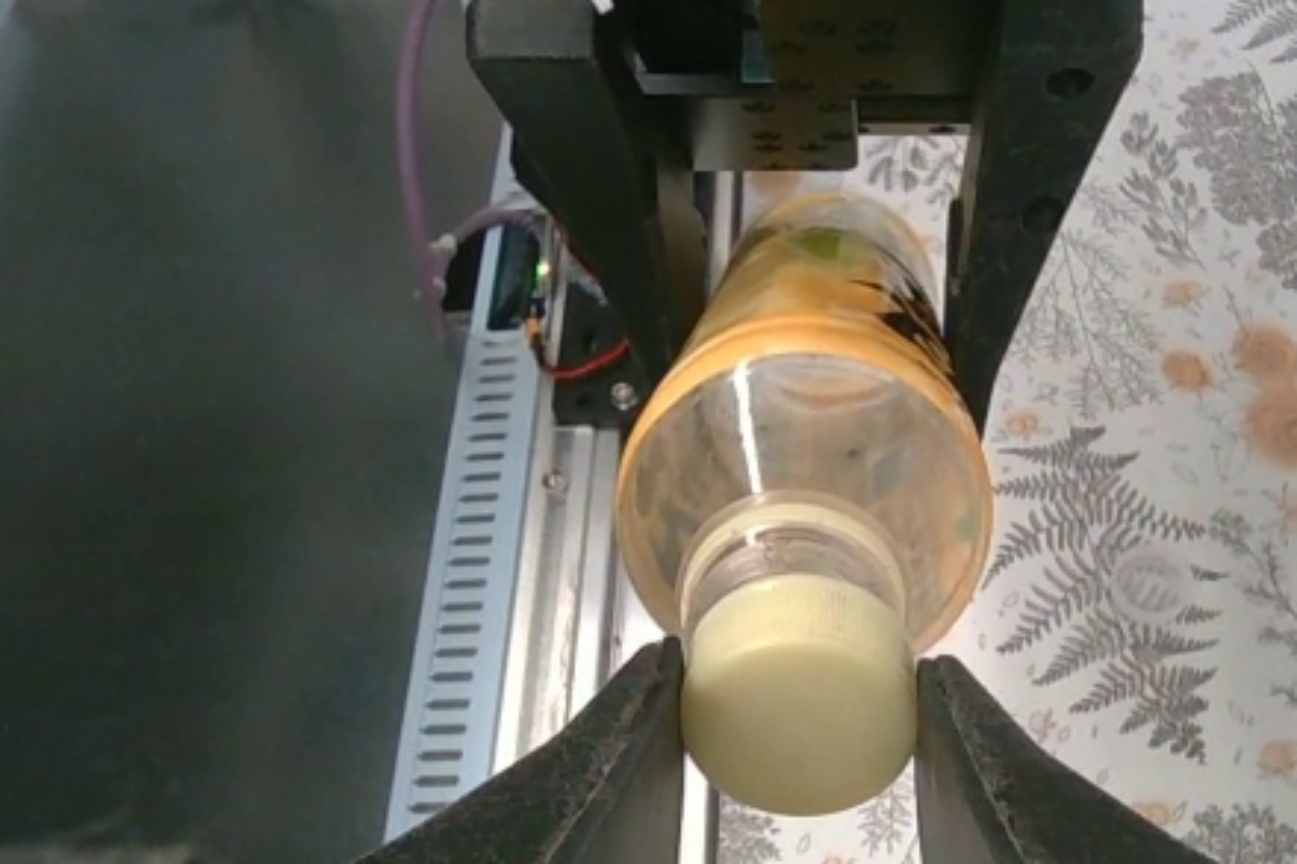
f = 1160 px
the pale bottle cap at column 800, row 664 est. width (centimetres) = 2.5
